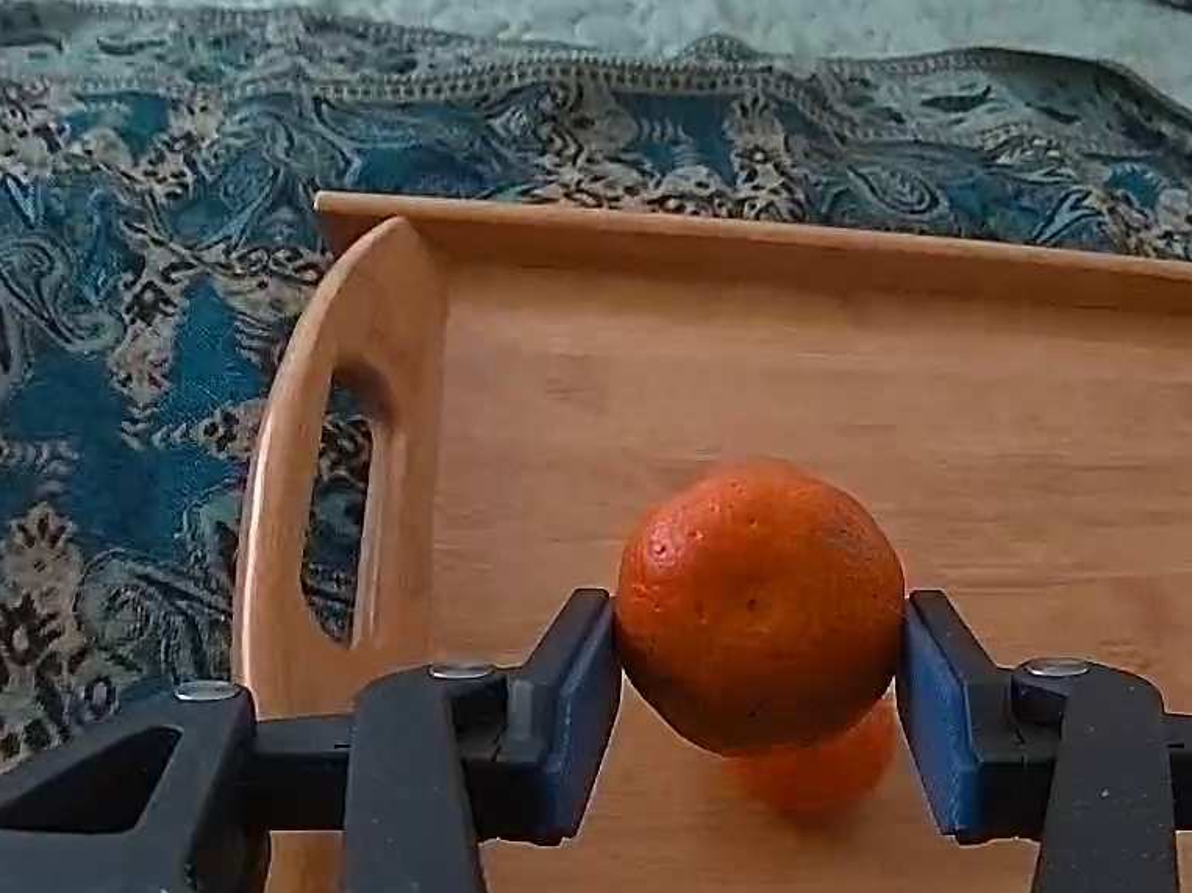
[request] Check whether the small orange @ 758,587 measures more than 70 millimetres from side to side.
[reply] No
[request] Tell me the distance between the tray @ 1149,467 and the small orange @ 758,587. Report lengths in mm.
[reply] 228 millimetres
